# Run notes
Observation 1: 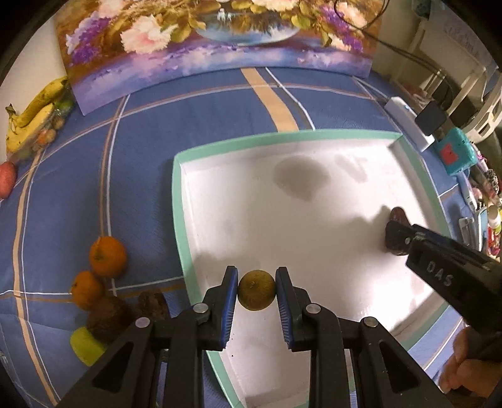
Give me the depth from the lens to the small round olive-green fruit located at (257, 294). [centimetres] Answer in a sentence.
The range from the camera to the small round olive-green fruit located at (257, 294) is 10.2 cm.
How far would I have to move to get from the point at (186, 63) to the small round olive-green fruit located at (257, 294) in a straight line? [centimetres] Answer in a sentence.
The distance from the point at (186, 63) to the small round olive-green fruit located at (257, 294) is 32.3 cm.
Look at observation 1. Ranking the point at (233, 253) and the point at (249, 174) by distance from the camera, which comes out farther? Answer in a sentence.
Of the point at (233, 253) and the point at (249, 174), the more distant from the viewpoint is the point at (249, 174).
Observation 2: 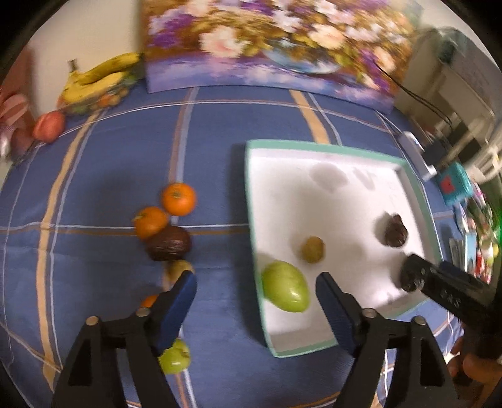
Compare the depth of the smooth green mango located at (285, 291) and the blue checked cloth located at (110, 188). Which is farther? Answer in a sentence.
Of the smooth green mango located at (285, 291) and the blue checked cloth located at (110, 188), the one farther from the camera is the blue checked cloth.
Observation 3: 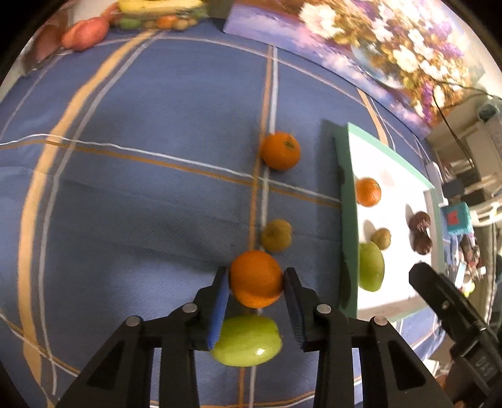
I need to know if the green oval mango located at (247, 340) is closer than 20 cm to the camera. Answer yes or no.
yes
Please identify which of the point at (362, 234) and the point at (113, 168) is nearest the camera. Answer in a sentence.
Of the point at (113, 168) and the point at (362, 234), the one nearer the lens is the point at (113, 168).
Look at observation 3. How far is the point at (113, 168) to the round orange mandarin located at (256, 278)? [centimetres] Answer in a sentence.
The segment joining the point at (113, 168) and the round orange mandarin located at (256, 278) has a length of 14.2 cm.
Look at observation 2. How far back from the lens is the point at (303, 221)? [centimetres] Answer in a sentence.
The z-distance from the camera to the point at (303, 221) is 21.4 cm.
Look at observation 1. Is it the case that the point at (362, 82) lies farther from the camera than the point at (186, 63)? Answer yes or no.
yes
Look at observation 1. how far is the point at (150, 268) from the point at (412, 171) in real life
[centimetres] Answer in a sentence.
The vector from the point at (412, 171) to the point at (150, 268) has a length of 32.7 cm.
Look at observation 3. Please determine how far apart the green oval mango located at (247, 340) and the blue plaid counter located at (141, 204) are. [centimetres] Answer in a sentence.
distance from the green oval mango located at (247, 340) to the blue plaid counter located at (141, 204) is roughly 12.2 cm
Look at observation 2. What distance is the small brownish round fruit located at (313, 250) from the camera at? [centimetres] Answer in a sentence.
The small brownish round fruit located at (313, 250) sits 18.0 cm from the camera.
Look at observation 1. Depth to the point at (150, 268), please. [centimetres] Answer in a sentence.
The distance from the camera to the point at (150, 268) is 14.1 cm.
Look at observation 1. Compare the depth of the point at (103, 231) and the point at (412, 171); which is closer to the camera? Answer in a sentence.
Between the point at (103, 231) and the point at (412, 171), the one closer to the camera is the point at (103, 231).
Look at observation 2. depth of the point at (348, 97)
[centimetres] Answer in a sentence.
The z-distance from the camera to the point at (348, 97) is 34.1 cm.
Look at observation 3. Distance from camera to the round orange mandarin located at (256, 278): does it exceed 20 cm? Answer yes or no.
no
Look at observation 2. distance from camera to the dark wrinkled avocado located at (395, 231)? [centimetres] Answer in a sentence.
The camera sees the dark wrinkled avocado located at (395, 231) at a depth of 19.9 cm.
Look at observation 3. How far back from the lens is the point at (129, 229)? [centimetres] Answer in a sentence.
Measured from the camera, the point at (129, 229) is 12.2 cm away.
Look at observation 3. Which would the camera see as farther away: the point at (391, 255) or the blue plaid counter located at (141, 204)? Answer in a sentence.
Comparing how far the point at (391, 255) and the blue plaid counter located at (141, 204) are from the camera, the farther is the point at (391, 255).
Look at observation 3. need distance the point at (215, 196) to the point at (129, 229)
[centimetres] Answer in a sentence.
Between the point at (215, 196) and the point at (129, 229), the distance is 7.3 cm.
